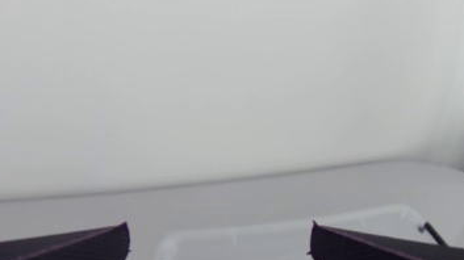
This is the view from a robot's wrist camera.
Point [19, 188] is 0.8 in above the table.
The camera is 14.6 in above the table.
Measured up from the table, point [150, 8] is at 14.0 in.
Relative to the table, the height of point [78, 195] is 0.0 in.
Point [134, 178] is 0.8 in above the table.
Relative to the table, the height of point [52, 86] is 9.2 in.
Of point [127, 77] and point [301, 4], point [301, 4] is higher.
